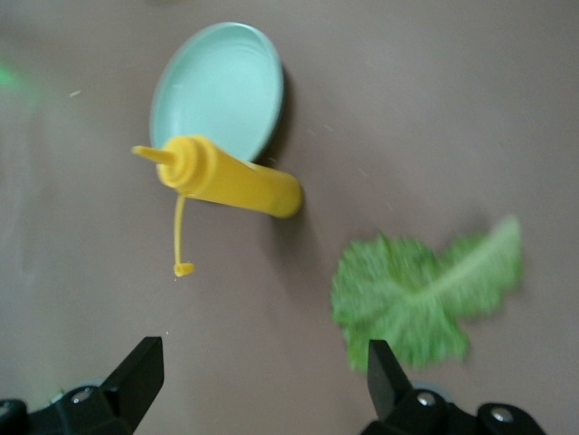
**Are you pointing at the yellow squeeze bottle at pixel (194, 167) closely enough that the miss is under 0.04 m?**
No

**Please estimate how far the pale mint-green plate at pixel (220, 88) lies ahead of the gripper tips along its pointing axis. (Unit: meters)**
Approximately 0.295 m

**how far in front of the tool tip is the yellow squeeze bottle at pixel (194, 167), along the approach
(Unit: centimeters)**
Approximately 8.3 cm

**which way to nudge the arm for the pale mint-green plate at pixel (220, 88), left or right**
Left

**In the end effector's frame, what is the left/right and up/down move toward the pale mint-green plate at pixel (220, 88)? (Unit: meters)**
0.075 m left / 0.189 m up

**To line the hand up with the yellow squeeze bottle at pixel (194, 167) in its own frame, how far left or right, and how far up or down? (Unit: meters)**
0.054 m left / 0.086 m up

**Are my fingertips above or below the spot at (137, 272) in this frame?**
Below

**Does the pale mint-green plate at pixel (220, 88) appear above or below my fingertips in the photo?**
Above

